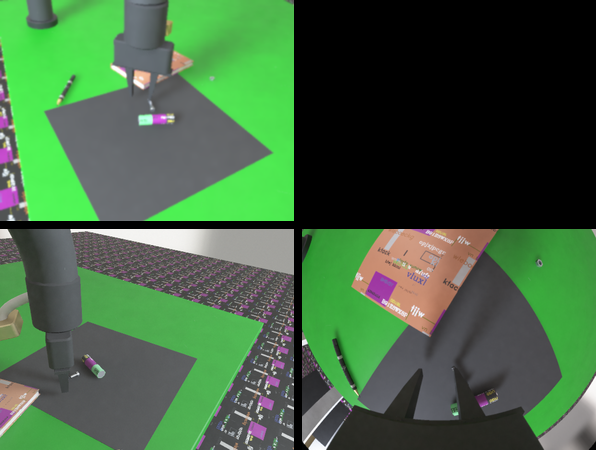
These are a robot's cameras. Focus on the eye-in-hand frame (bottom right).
Report the horizontal and vertical correction that brings the gripper in line with the nut seen at (539, 262). Report lengths in meters. Roughly is fine. Answer in a sentence. Correction is 0.14 m to the right and 0.14 m up.
